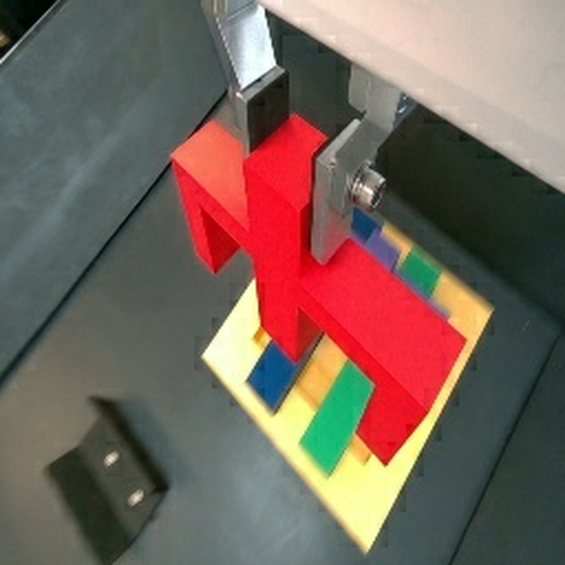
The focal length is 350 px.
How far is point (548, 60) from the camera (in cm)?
5.4
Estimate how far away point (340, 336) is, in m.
0.148
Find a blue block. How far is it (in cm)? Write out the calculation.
Position in the image: (274, 376)
Opposite edges: (257, 367), (291, 387)
Size in the image = sqrt((291 - 257)**2 + (387 - 367)**2) = 39 px
Real size ~ 3.9 cm
Depth = focal length * real size / size in the image = 350 * 3.9 / 39 = 35.0 cm
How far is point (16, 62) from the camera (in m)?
0.447
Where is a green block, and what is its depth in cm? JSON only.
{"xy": [332, 429], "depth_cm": 33.5}
